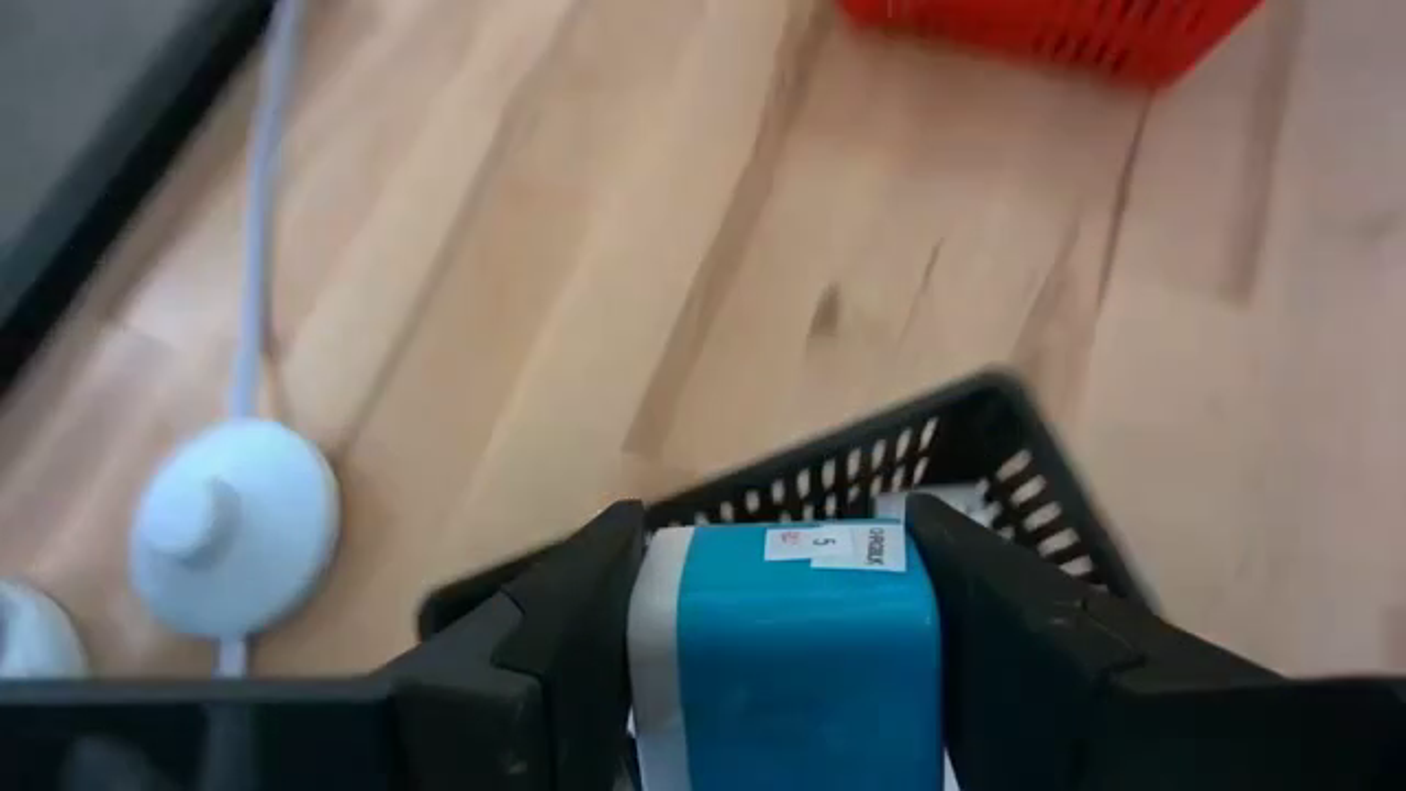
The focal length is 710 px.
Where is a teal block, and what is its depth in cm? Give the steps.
Pixel: (802, 644)
Edges: (629, 650), (939, 643)
Apparent size = sqrt((939 - 629)**2 + (650 - 643)**2) = 310 px
Actual size ~ 3.3 cm
Depth = focal length * actual size / apparent size = 710 * 3.3 / 310 = 7.6 cm
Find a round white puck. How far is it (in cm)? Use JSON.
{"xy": [233, 499], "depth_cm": 21.9}
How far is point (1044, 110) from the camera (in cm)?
25.6
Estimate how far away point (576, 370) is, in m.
0.240
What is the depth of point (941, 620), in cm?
8.5
